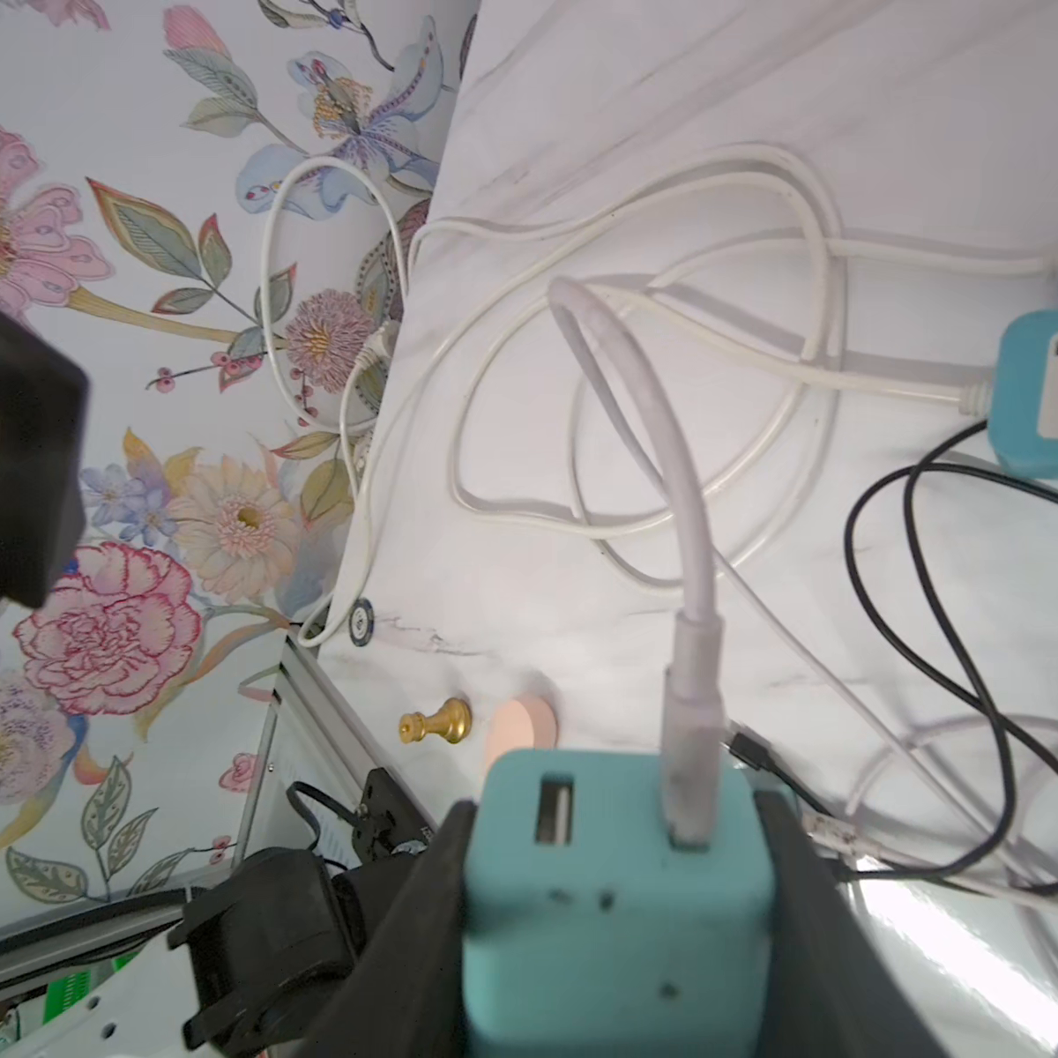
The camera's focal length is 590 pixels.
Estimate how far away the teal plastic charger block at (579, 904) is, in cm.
7.4
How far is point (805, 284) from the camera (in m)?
0.288
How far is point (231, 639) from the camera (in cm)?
59.9
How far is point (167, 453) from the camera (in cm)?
51.6
